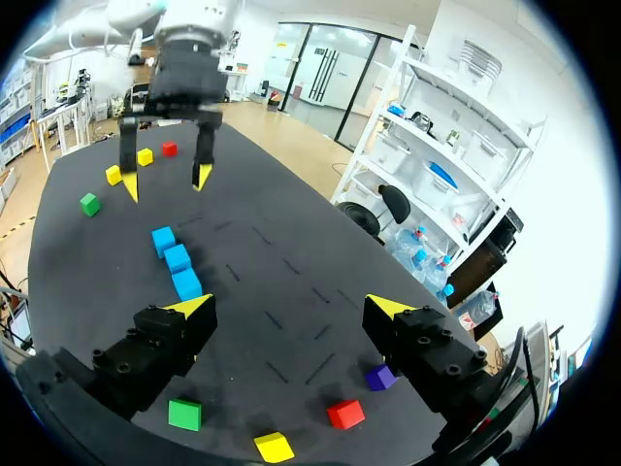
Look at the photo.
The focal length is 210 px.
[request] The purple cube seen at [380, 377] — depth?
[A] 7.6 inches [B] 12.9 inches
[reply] A
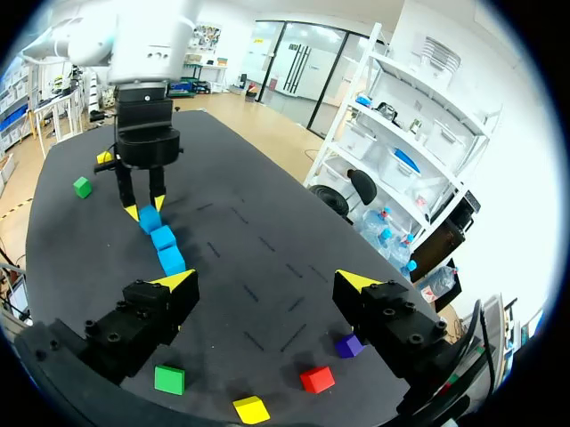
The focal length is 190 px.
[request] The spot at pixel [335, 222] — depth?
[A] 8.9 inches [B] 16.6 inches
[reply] B
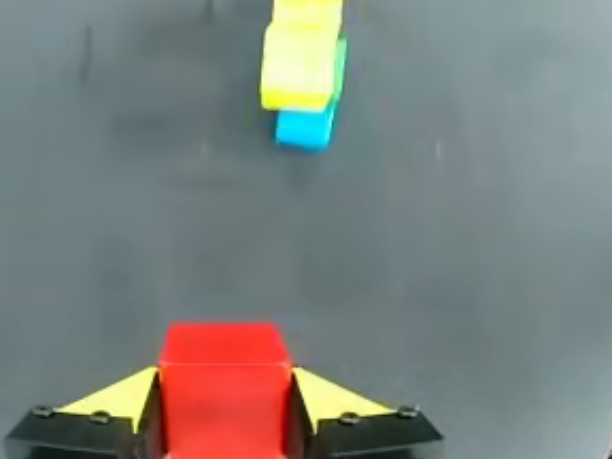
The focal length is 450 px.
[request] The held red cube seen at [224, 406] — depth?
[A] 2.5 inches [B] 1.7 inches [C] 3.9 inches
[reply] C
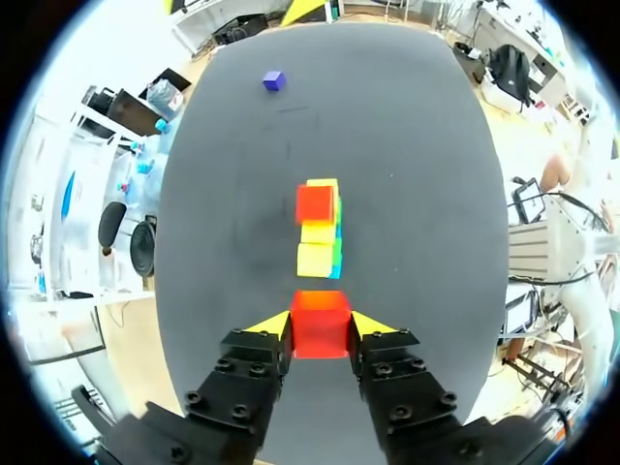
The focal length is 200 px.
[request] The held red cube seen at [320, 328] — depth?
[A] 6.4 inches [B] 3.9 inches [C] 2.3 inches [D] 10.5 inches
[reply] B
